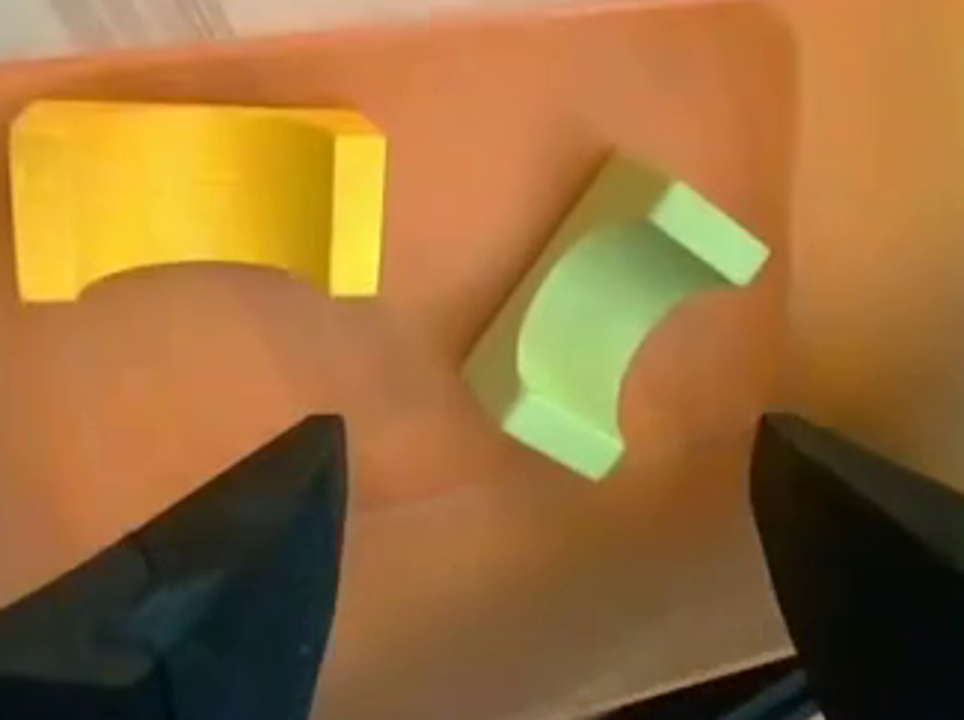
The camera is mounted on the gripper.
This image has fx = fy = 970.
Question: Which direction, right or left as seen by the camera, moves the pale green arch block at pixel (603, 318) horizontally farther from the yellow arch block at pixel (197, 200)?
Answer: right

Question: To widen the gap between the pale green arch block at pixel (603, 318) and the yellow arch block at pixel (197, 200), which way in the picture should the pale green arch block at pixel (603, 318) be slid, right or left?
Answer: right

